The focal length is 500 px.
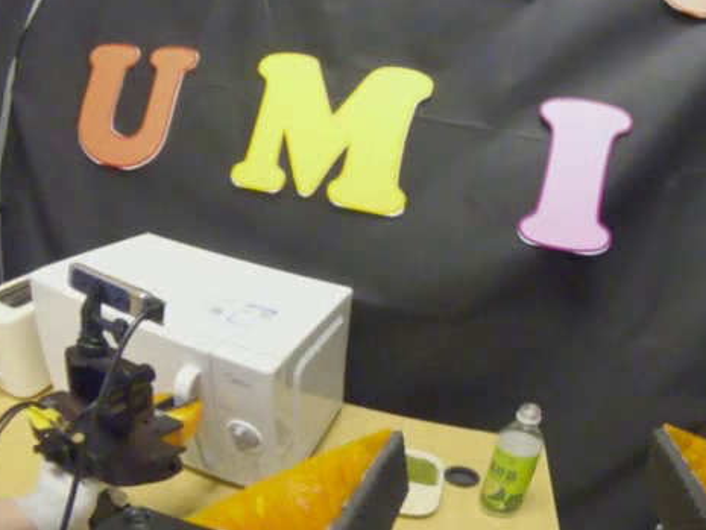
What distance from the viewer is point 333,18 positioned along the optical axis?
832 millimetres

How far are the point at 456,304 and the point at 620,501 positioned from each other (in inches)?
26.63

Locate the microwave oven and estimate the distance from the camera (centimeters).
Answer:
[223, 345], 55.8 centimeters

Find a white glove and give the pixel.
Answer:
[47,504]

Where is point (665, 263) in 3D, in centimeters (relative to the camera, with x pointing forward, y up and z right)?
(75.0, 0.0, 56.3)

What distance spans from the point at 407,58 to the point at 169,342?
67.3 cm

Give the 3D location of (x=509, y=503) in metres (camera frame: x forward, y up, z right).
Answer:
(0.578, -0.380, 0.189)

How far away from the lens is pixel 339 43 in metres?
0.842

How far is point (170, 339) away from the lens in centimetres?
55.6

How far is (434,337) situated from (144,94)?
84.5 centimetres

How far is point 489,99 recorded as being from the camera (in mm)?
802

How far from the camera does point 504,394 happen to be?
2.906 ft

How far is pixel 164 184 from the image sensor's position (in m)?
0.969

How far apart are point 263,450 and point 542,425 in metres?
0.596

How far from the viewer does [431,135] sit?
33.13 inches

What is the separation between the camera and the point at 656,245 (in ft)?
2.456

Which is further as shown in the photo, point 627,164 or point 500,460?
point 627,164

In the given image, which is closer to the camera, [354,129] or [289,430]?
[289,430]

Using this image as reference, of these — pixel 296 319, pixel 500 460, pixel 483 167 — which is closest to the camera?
pixel 500 460
